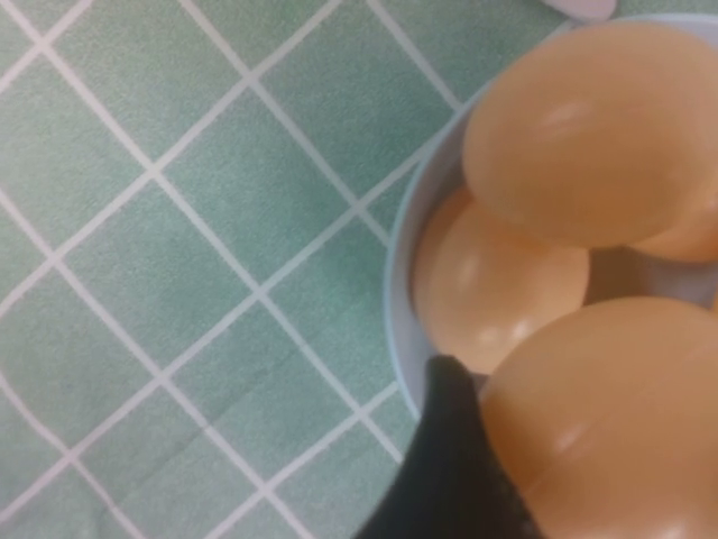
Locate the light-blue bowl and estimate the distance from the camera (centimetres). (402, 281), 16.5 centimeters
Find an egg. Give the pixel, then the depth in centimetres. (611, 421), 9.6 centimeters
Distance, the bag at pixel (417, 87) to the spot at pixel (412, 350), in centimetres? Can't see any bag.
